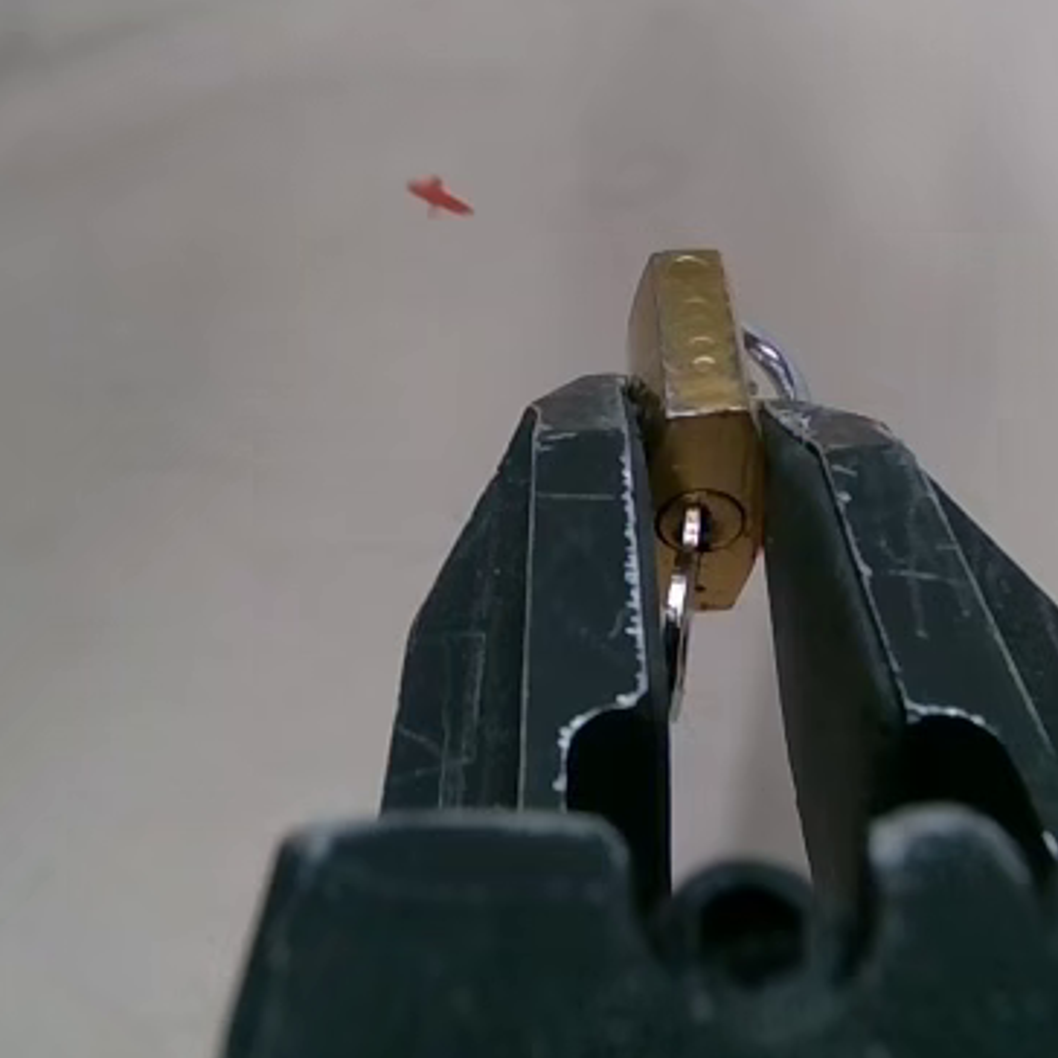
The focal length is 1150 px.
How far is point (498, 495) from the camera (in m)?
0.077
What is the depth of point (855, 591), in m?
0.068
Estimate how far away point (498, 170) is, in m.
0.247
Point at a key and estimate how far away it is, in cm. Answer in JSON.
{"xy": [687, 574], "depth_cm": 9.5}
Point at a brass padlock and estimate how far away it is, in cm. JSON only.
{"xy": [693, 437], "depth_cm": 9.3}
